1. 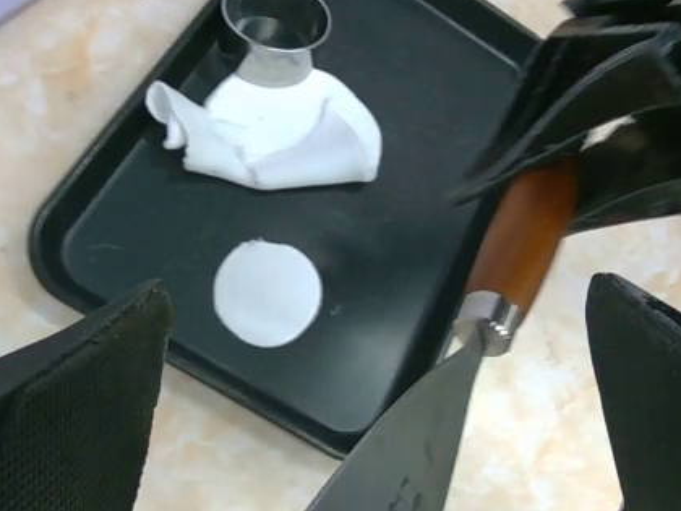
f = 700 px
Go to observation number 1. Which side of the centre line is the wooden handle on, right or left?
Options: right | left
right
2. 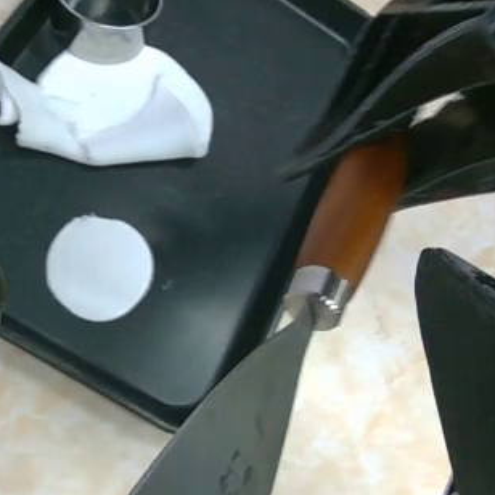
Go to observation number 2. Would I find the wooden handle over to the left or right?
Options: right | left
right
